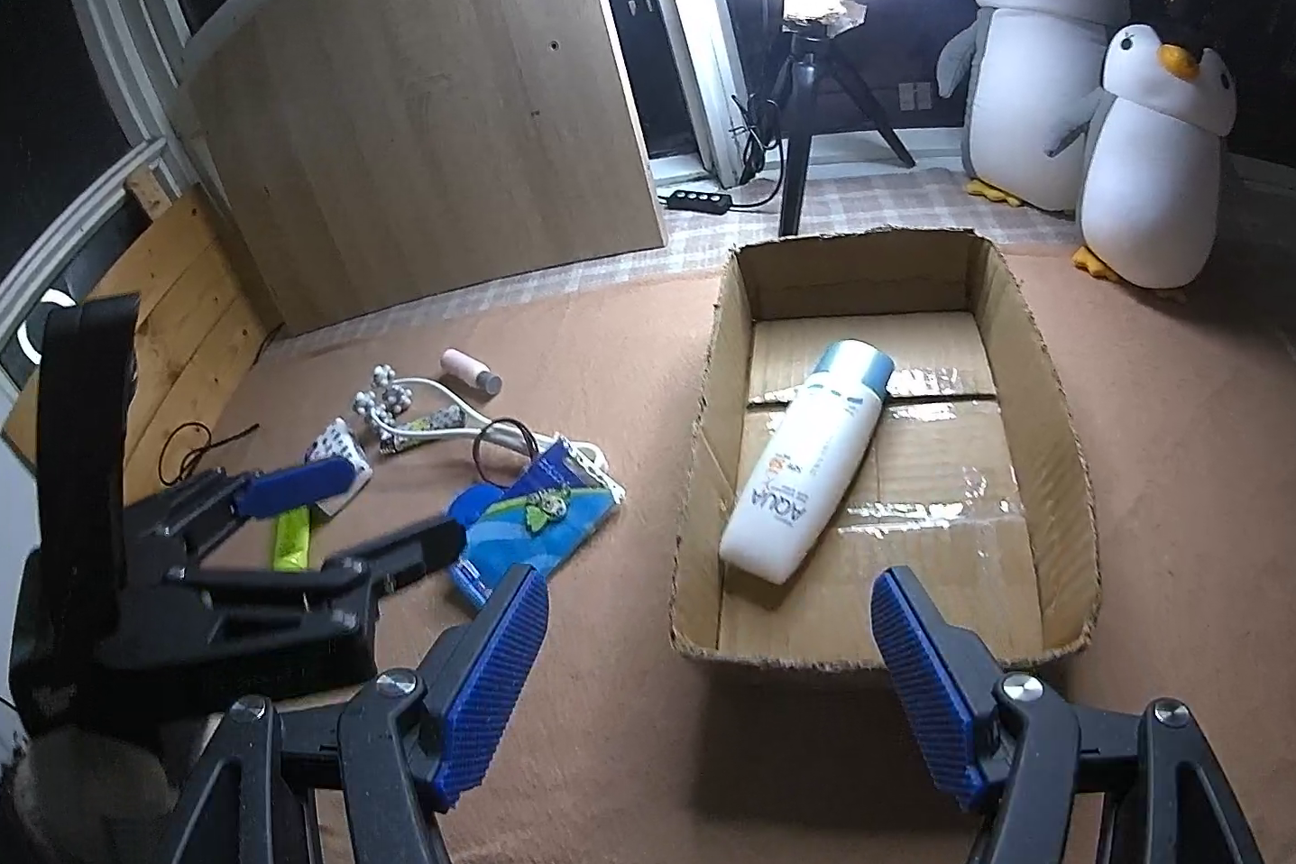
How far back from the lens is the white lotion bottle? 27.1 cm
The white lotion bottle — how wide is it in reality? 4.6 cm
Depth reading at the brown cardboard box? 21.9 cm
How far is the white lotion bottle at (809,462) away from the brown cardboard box at (1061,453)? 12.5 cm
